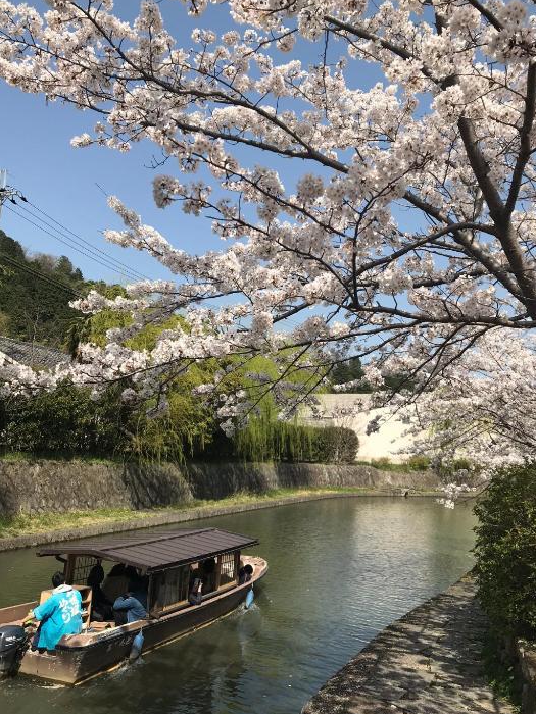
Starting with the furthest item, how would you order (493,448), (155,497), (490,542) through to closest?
(155,497) → (493,448) → (490,542)

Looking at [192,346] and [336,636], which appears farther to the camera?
[336,636]

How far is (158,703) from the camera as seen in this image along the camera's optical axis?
6932mm

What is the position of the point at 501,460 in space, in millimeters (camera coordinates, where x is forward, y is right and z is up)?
(12072, 4981, -2208)

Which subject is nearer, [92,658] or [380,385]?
[92,658]

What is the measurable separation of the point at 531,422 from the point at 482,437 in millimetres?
4119

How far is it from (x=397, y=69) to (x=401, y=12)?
1.19 m

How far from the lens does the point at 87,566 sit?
944 centimetres

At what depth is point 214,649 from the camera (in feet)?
28.9

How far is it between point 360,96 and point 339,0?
1.47 metres

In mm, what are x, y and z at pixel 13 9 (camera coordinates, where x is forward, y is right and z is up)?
(4465, -1939, 2652)

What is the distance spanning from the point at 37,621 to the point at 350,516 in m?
19.1

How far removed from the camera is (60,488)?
17.6m

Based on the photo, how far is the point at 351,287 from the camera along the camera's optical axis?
4.68m

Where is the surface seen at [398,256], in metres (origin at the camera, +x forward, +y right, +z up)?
(4.05, 0.92, 0.71)

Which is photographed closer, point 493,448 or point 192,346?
point 192,346

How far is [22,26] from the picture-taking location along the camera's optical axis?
4504 mm

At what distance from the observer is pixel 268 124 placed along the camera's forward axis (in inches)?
204

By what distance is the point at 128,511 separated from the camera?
19130mm

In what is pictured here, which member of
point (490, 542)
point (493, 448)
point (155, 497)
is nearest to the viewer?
point (490, 542)

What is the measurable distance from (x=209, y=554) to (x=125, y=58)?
771 centimetres

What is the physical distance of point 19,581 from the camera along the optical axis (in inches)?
442

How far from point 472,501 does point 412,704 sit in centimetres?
3094
